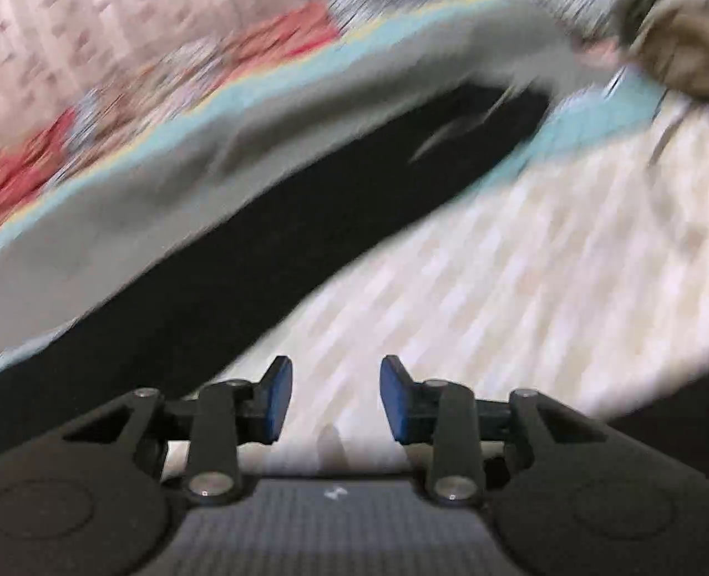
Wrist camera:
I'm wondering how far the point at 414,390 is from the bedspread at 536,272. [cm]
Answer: About 19.7 cm apart.
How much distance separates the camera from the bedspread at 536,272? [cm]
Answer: Approximately 26.2 cm.
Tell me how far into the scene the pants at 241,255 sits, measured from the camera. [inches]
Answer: About 13.0 in.
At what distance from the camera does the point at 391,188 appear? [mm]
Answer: That's 386 mm.
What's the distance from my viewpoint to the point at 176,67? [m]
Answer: The camera is 0.786 m from the point at 176,67.
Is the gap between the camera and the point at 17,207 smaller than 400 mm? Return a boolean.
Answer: false
